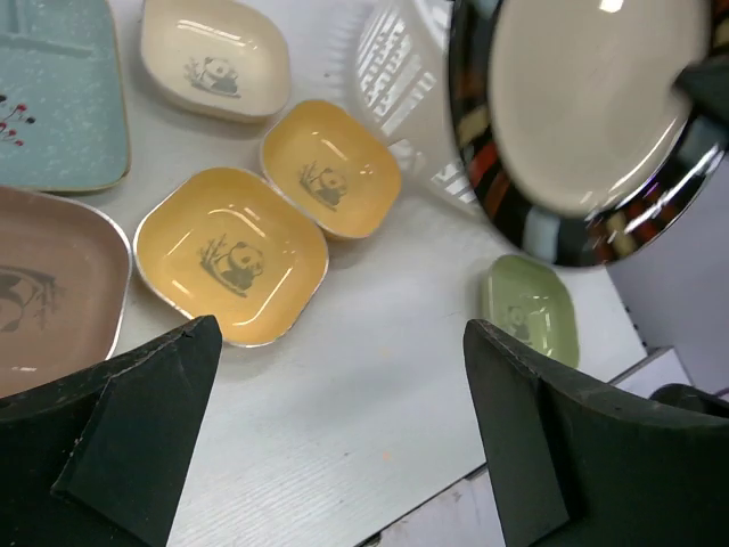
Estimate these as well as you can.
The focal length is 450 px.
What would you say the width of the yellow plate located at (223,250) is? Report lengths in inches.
Best guess: 5.6 inches.
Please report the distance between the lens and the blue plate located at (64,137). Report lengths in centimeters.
The depth is 36.3 centimeters.
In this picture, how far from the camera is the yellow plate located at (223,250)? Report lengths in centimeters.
I'd say 40.2 centimeters.
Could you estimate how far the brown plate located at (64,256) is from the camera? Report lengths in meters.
It's about 0.337 meters away.
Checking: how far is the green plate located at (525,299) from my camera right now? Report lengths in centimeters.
Roughly 57.4 centimeters from the viewpoint.
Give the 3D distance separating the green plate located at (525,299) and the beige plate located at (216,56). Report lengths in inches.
Estimated: 18.2 inches.
